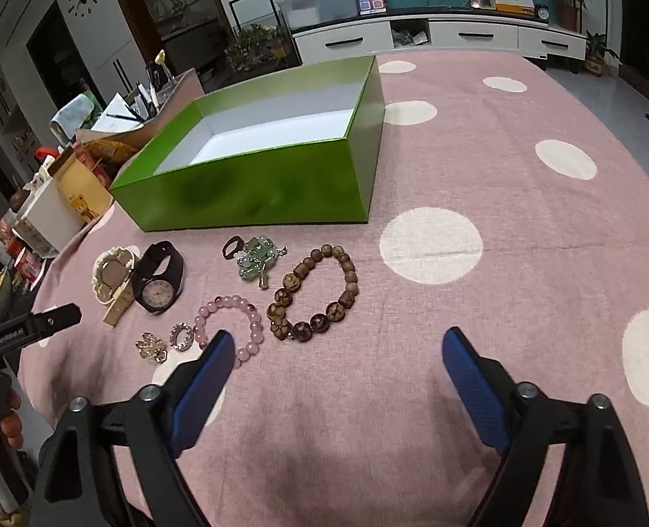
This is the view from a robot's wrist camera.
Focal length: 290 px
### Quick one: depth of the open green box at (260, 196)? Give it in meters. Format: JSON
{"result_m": 0.214}

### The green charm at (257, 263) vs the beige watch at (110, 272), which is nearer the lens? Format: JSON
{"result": "green charm"}

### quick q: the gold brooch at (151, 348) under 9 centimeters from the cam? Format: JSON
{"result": false}

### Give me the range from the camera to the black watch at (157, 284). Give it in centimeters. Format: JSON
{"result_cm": 20.7}

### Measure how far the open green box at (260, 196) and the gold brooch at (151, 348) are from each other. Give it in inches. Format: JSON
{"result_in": 5.7}

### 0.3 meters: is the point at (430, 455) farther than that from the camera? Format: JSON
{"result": false}

